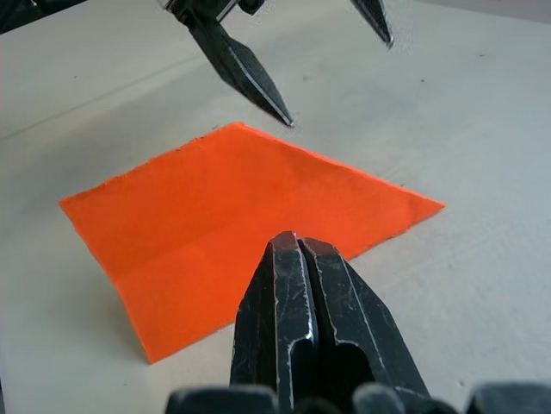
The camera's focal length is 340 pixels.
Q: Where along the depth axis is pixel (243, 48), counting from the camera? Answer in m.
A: approximately 0.158 meters
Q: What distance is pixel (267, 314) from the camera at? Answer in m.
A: approximately 0.064 meters
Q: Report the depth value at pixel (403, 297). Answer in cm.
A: approximately 13.1 centimeters
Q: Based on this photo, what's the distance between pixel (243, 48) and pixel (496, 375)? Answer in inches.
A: approximately 6.4 inches
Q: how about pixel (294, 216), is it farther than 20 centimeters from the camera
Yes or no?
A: no
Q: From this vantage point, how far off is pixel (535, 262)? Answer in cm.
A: approximately 12.8 centimeters
